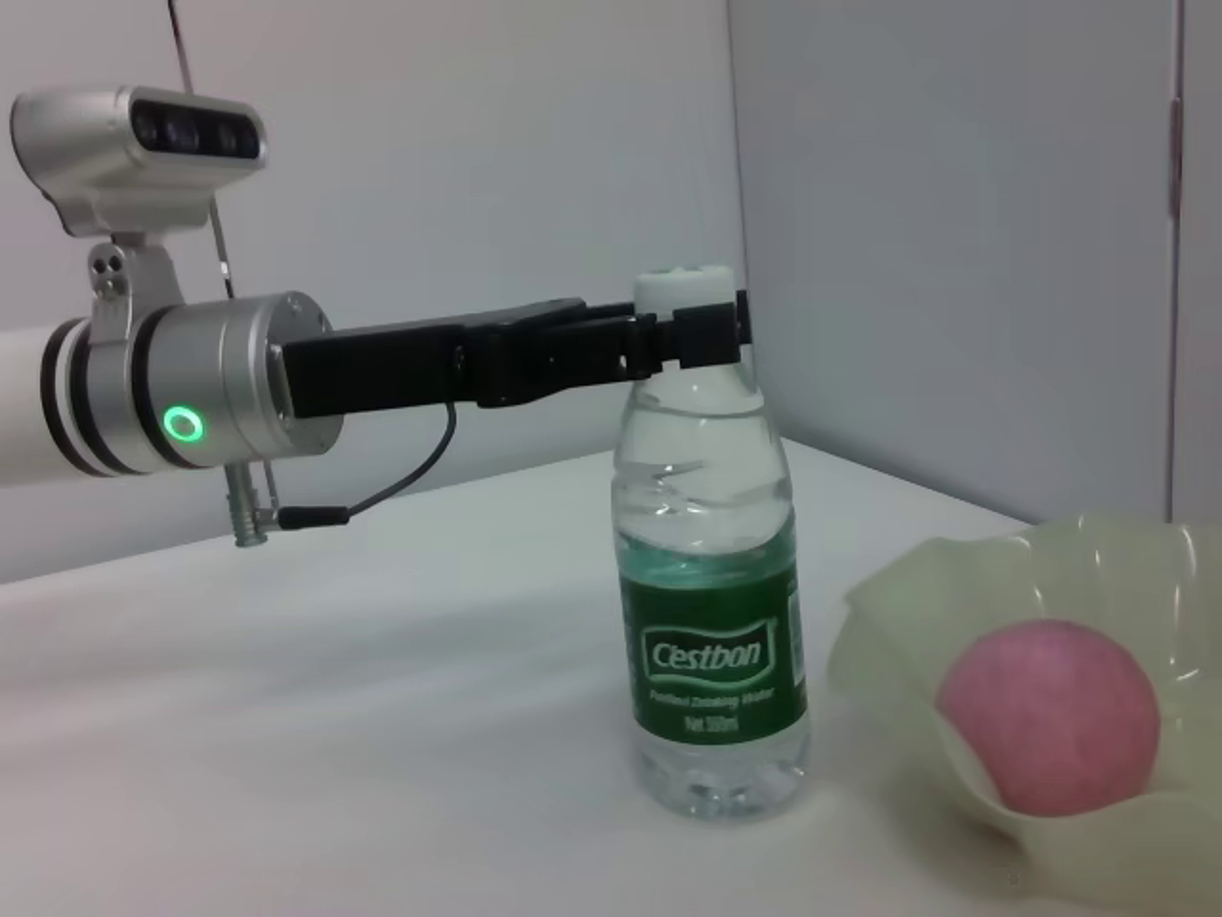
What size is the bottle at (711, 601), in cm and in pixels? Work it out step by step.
Real size ≈ 14.6 cm
Edge pixels: (688, 369), (733, 816)
Size in pixels = sqrt((733 - 688)^2 + (816 - 369)^2) = 449 px
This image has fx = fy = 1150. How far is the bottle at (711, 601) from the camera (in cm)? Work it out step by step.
Depth = focal length * real size / size in pixels = 1150 * 14.6 / 449 = 37.4 cm
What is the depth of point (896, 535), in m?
0.613
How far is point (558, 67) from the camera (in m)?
0.770
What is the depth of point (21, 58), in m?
0.649
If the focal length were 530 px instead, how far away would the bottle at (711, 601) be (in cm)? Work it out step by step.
Depth = focal length * real size / size in pixels = 530 * 14.6 / 449 = 17.2 cm
